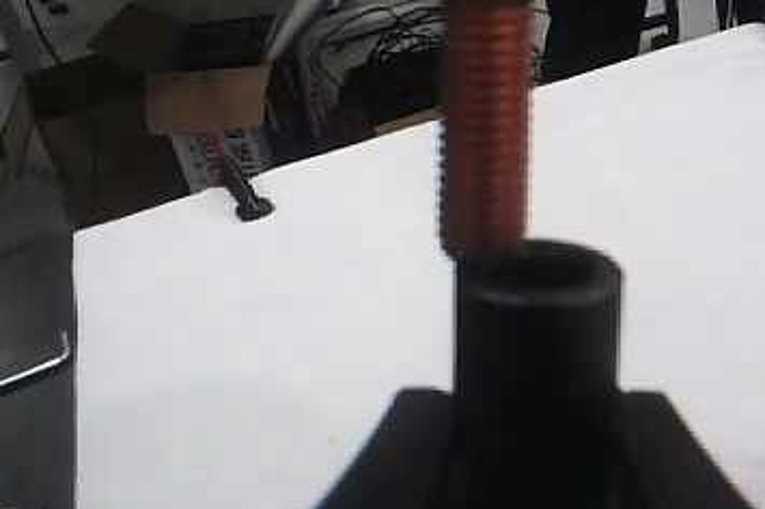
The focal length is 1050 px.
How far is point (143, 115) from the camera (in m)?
2.060
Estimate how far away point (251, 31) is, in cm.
212.9
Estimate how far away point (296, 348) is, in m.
0.554
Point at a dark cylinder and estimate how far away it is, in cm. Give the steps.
Location: (537, 391)
Edge pixels: (458, 415), (613, 421)
Size in pixels = sqrt((613 - 458)^2 + (421 - 415)^2) = 155 px
Physical size: about 1.6 cm
Depth = focal length * physical size / size in pixels = 1050 * 1.6 / 155 = 10.8 cm
